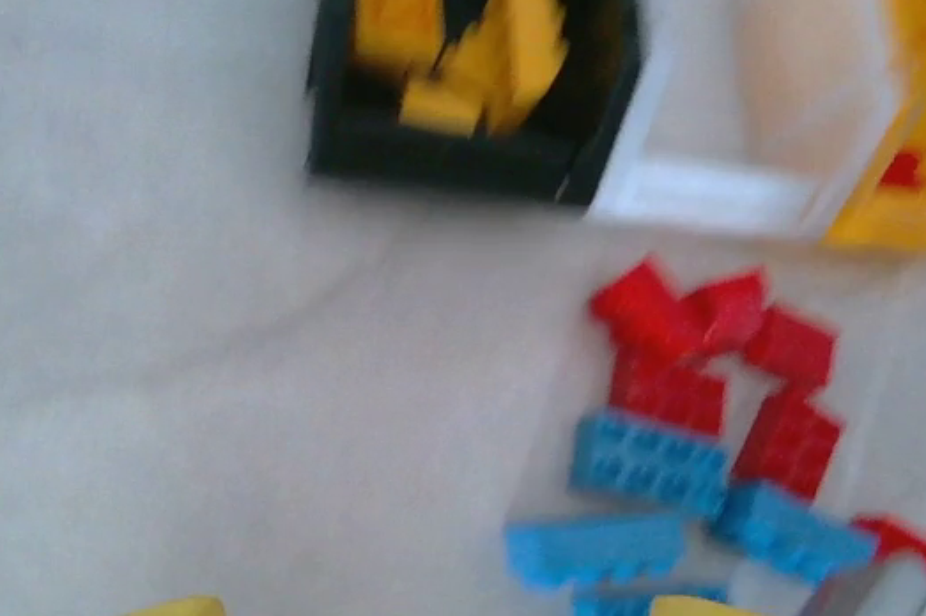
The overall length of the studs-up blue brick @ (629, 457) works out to 6.7 cm.
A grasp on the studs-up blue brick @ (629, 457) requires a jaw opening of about 3.1 cm.
